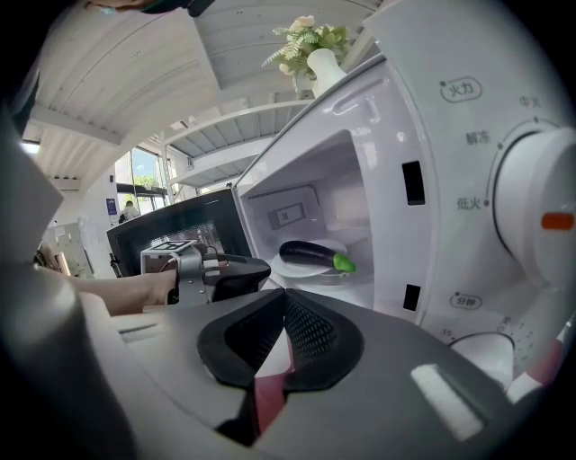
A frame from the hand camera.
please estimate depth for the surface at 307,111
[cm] 9.1 cm
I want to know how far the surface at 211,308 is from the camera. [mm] 68 mm
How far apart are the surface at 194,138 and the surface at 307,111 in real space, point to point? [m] 1.631 m
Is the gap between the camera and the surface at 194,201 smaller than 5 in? No
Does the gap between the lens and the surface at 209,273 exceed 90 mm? Yes
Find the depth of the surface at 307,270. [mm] 208 mm
